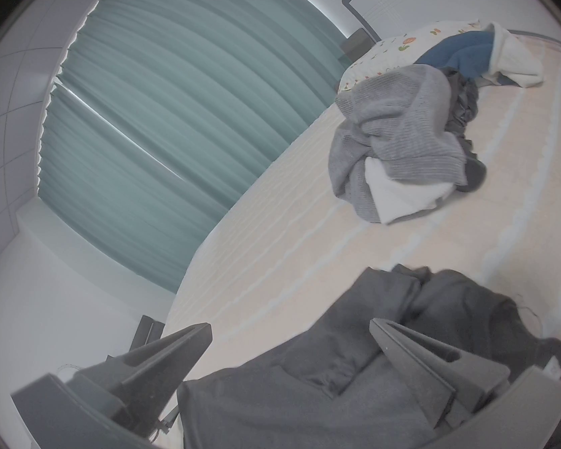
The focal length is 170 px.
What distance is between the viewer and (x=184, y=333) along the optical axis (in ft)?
0.228

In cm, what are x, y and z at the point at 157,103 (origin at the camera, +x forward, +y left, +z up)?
(101.5, 93.2, 93.0)

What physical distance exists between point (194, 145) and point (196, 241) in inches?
37.81

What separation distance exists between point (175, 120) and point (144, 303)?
2153 mm

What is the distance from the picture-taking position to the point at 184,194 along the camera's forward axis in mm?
1445

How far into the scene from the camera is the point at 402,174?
0.149 m

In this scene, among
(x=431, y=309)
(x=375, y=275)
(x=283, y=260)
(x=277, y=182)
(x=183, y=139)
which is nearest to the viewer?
(x=431, y=309)

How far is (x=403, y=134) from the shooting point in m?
0.133

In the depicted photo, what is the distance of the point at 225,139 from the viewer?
1231 millimetres

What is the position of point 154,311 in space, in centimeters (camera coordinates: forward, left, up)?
(181.7, 165.9, -110.3)

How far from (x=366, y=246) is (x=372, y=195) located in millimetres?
65

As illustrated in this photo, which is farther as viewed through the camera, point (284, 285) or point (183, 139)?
point (183, 139)

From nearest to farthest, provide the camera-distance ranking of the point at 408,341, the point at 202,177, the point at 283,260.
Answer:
the point at 408,341, the point at 283,260, the point at 202,177

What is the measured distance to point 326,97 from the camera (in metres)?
1.154

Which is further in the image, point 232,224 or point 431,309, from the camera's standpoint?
point 232,224

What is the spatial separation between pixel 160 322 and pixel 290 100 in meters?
2.747

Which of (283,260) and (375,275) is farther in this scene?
(283,260)

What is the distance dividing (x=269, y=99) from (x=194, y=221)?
4.084 ft

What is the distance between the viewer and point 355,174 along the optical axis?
241 mm

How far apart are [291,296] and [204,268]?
2.235 ft

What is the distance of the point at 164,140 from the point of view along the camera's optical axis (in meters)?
1.173

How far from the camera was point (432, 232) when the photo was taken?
147 millimetres

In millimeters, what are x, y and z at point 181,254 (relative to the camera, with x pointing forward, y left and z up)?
(1810, 1125, -322)
